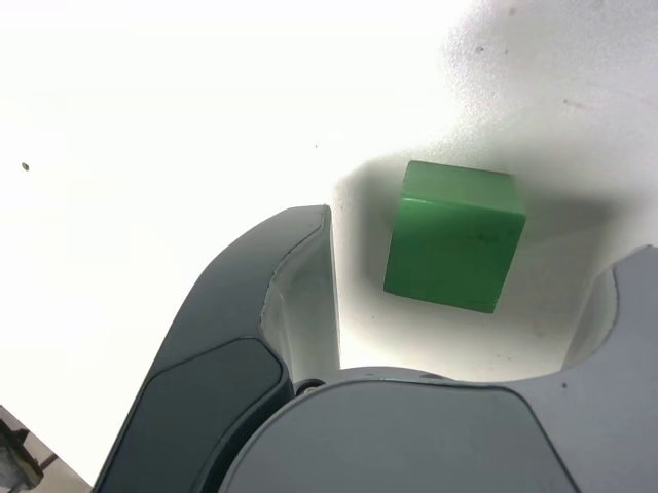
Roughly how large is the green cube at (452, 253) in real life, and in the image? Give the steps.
Physical size ≈ 5.3 cm
Edge pixels: (443, 303), (470, 168)
Apparent size = √((470 - 443)² + (303 - 168)²) = 138 px
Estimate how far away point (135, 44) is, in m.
0.171
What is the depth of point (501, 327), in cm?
18.9
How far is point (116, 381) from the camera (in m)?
0.301
